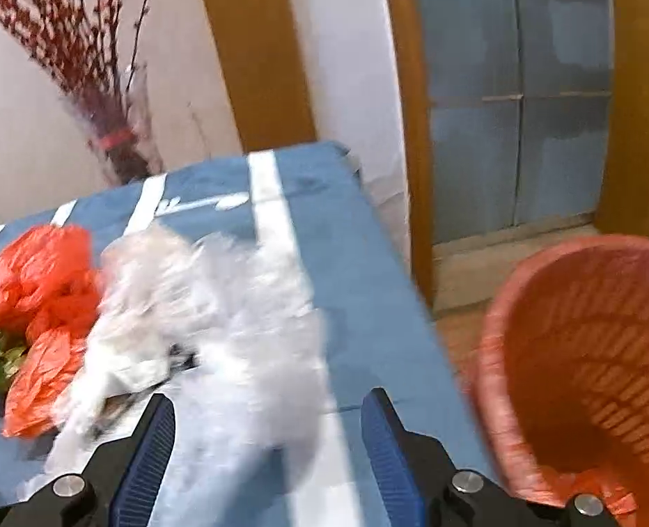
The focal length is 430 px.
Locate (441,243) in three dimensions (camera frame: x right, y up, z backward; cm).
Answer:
(42.8, 7.6, -152.8)

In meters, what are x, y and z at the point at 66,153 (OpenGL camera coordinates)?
(-0.567, 0.259, -0.816)

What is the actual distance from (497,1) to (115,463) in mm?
1417

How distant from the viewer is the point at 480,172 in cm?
138.8

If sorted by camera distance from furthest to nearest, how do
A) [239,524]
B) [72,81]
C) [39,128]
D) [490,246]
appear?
[490,246] > [39,128] > [72,81] > [239,524]

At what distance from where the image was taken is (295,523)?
157mm

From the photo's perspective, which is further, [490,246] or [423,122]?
[490,246]

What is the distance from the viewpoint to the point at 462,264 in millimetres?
1490

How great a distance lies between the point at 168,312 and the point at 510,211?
151.6cm

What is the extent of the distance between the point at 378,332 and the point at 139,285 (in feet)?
0.46

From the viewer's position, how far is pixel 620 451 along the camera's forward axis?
35.9 centimetres

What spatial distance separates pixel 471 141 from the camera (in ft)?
4.32

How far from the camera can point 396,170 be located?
99.2 centimetres

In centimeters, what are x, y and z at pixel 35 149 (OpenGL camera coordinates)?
(-64.0, 27.4, -78.9)

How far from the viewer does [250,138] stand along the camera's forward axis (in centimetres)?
87.4

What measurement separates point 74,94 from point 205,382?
1.597 feet

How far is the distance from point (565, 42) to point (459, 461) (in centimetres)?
149.2

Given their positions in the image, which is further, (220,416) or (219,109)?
(219,109)

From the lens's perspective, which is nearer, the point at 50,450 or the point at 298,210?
the point at 50,450

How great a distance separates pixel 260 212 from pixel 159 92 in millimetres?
583

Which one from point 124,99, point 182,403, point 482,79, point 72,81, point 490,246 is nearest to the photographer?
point 182,403

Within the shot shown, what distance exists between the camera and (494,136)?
131.5 cm

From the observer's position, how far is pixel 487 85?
3.968 ft
